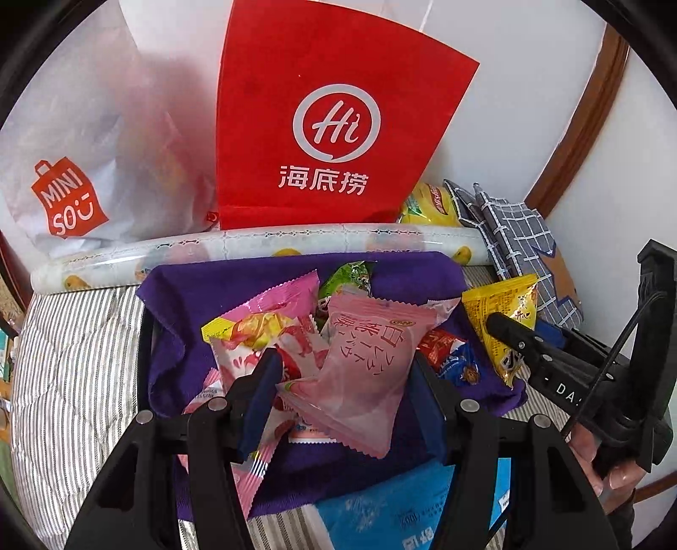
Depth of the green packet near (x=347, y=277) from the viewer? 23.4 centimeters.
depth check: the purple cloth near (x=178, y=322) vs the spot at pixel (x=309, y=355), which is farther The purple cloth near (x=178, y=322).
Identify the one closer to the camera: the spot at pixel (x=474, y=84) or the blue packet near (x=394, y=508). The blue packet near (x=394, y=508).
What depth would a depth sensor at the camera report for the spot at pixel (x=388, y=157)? 25.0 centimeters.
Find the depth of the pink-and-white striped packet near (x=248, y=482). 10.6 centimeters.
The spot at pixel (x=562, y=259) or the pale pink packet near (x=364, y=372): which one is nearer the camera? The pale pink packet near (x=364, y=372).
